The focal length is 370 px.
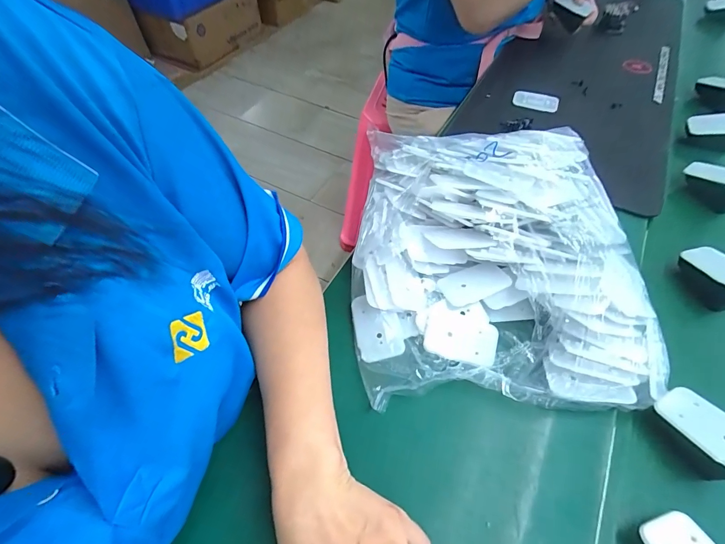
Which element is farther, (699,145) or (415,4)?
(415,4)

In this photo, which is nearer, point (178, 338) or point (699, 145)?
point (178, 338)

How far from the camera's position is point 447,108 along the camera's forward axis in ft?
2.504

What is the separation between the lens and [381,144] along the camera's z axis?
485 millimetres

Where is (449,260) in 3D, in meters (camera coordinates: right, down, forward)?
(0.091, -0.012, 0.383)

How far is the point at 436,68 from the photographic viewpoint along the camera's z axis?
0.767 m

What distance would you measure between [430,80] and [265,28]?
73.14 inches

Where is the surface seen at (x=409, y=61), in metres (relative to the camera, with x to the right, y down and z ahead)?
(0.099, -0.446, 0.776)

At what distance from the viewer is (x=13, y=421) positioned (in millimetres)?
152

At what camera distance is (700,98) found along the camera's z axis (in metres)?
0.612

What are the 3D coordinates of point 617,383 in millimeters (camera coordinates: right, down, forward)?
(215, 94, 310)

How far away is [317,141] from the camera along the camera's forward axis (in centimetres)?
170.7

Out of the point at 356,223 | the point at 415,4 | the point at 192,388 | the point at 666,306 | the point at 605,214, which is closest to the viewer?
the point at 192,388

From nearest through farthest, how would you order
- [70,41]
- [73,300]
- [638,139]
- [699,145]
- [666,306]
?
[73,300]
[70,41]
[666,306]
[699,145]
[638,139]

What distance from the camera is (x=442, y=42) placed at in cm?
71.9

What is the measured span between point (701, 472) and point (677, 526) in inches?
2.98

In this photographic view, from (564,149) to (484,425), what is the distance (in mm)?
309

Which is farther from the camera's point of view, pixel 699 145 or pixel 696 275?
pixel 699 145

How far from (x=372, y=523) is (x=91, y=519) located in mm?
158

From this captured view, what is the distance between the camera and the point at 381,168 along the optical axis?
47.5 cm

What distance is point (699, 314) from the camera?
1.337 feet

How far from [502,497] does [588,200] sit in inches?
11.48

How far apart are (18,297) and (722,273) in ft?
1.821
